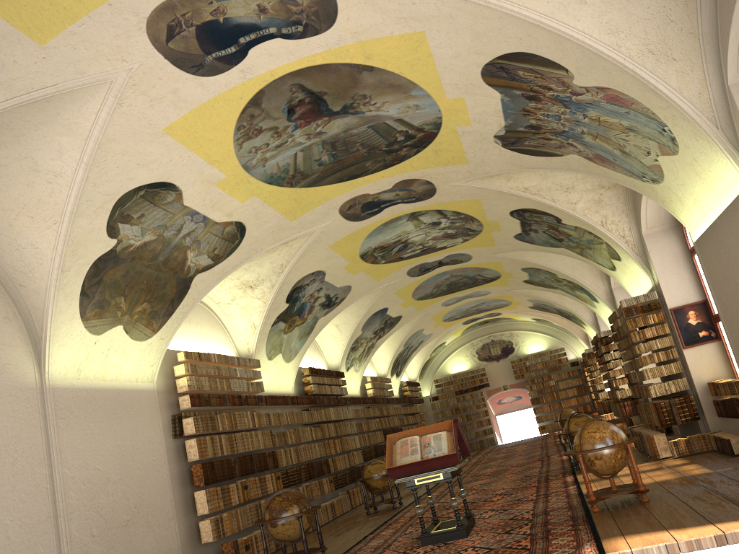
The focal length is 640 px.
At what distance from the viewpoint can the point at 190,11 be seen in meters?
7.93

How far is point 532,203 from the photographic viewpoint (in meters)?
16.1

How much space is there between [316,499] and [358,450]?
422cm

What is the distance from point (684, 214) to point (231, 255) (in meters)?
9.22

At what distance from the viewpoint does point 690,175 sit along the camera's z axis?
9.89 metres

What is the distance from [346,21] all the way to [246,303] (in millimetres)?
10212

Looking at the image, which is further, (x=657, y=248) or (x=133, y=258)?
(x=657, y=248)

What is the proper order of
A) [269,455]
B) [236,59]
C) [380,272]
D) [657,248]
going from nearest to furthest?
[236,59]
[657,248]
[269,455]
[380,272]

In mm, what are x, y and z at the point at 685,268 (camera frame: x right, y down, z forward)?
(7575, -506, 15350)

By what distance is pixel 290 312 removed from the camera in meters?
19.1

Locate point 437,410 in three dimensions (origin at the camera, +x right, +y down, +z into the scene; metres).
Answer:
(4.46, 7.91, 41.81)

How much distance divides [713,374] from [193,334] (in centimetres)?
1251

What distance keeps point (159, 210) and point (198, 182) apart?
88 cm

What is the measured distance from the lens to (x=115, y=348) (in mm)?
12454

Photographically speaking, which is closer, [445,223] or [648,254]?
[648,254]

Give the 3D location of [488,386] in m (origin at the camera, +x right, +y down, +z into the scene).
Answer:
(7.54, 6.09, 40.38)

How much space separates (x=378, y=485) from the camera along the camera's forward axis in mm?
18045

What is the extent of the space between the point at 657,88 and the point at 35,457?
10.8 m

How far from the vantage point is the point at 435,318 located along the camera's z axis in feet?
108

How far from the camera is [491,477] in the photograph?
20.1 m

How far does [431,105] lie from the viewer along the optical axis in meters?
11.2

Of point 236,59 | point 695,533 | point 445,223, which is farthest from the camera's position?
point 445,223

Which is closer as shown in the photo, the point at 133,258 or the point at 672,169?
the point at 672,169
